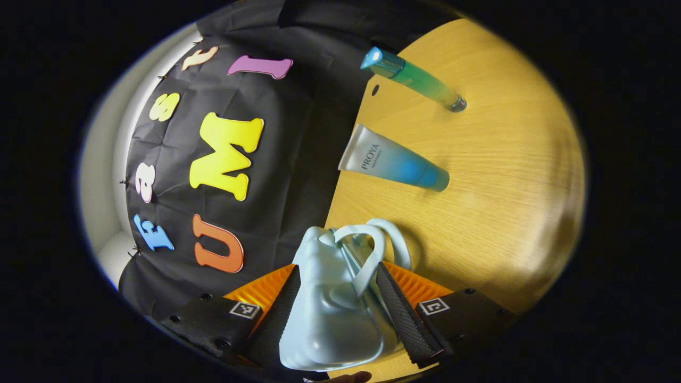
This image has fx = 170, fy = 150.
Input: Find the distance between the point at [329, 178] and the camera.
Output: 630 millimeters.
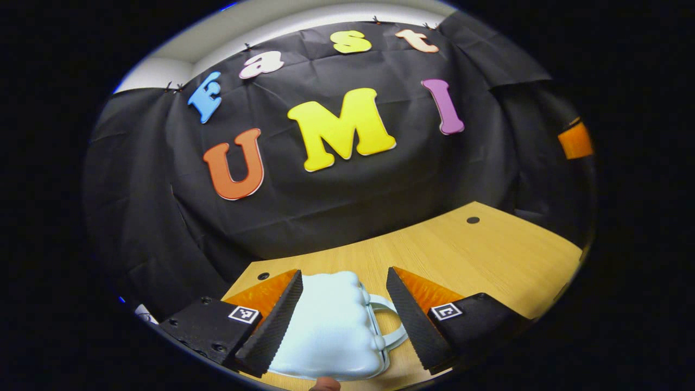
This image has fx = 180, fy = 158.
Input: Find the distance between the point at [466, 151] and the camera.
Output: 588 millimeters.
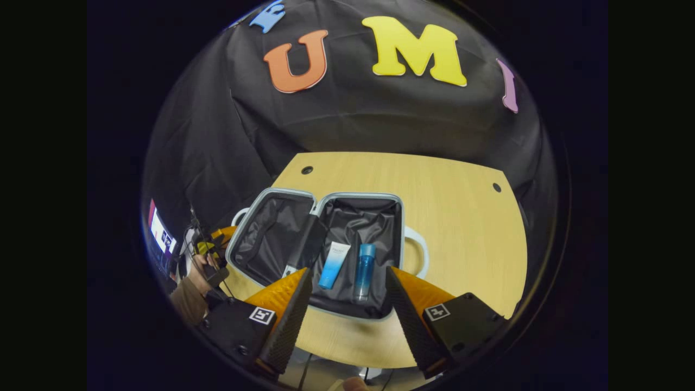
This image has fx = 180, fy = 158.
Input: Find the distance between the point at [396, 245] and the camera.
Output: 355 millimeters.
